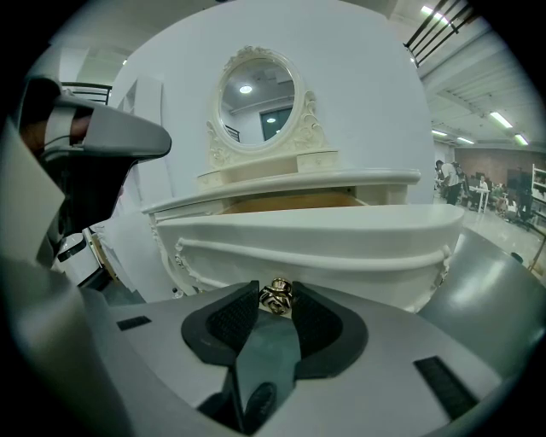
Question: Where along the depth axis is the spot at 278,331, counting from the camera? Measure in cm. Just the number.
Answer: 53.5

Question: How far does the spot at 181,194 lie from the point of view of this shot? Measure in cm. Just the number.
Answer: 84.7

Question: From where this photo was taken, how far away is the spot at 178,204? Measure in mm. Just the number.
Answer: 341

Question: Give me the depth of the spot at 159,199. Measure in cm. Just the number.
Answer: 75.3

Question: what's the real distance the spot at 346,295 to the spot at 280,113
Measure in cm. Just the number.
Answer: 75.6

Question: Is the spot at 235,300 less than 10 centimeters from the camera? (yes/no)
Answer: Yes

